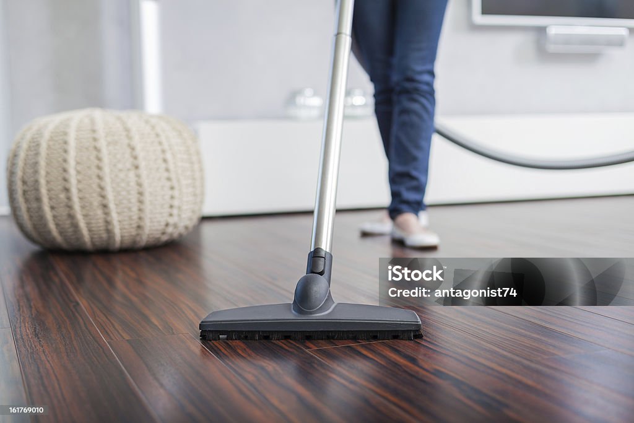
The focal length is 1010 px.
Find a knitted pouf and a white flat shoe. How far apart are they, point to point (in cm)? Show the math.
Knitted pouf: pixel (104, 181), depth ≈ 239.1 cm
White flat shoe: pixel (388, 225), depth ≈ 274.2 cm
Gap across the image ≈ 70.9 cm
Depth gap = 274.2 - 239.1 = 35.1 cm
Distance = √(gap across the image² + depth gap²) = √(70.9² + 35.1²) = 79.1 cm
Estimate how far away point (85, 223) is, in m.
2.40
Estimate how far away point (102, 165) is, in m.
2.40
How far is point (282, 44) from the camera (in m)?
3.61
